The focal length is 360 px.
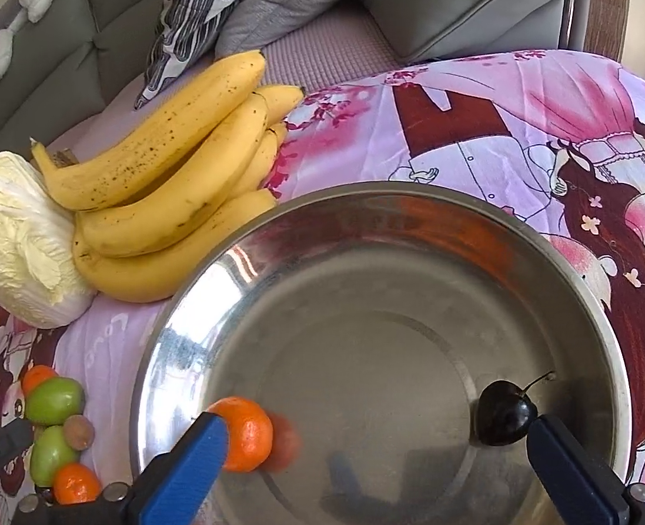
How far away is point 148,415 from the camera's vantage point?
0.166 meters

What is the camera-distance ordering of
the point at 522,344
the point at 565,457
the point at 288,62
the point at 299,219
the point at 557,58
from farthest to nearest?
the point at 288,62 → the point at 557,58 → the point at 299,219 → the point at 522,344 → the point at 565,457

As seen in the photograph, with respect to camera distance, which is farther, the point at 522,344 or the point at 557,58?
the point at 557,58

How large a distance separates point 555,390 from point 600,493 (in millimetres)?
88

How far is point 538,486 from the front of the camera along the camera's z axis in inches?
4.32

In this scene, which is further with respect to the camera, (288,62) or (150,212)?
(288,62)

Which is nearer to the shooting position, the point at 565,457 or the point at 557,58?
the point at 565,457

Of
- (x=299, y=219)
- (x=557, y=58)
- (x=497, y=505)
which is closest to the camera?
(x=497, y=505)

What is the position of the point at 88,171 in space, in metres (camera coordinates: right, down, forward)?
(-0.161, -0.066, 0.205)

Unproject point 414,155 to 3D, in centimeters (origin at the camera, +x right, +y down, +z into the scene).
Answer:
(6.4, -7.8, 24.7)

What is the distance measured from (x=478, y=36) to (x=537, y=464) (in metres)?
0.408

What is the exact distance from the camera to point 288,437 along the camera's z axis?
0.540 ft

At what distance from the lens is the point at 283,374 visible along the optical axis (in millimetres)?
185

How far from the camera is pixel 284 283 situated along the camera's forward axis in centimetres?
21.2

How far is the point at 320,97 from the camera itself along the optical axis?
0.340m

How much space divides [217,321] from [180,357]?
3.1 centimetres

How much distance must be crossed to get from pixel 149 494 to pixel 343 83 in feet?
1.254

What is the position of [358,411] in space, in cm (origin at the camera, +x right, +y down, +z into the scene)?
(1.6, 7.1, 16.2)

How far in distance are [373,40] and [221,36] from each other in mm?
223

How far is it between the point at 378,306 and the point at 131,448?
0.511 feet

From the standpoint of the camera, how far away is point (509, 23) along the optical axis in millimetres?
304

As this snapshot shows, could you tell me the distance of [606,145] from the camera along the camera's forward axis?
19.5cm

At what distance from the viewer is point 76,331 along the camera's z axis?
10.73 inches
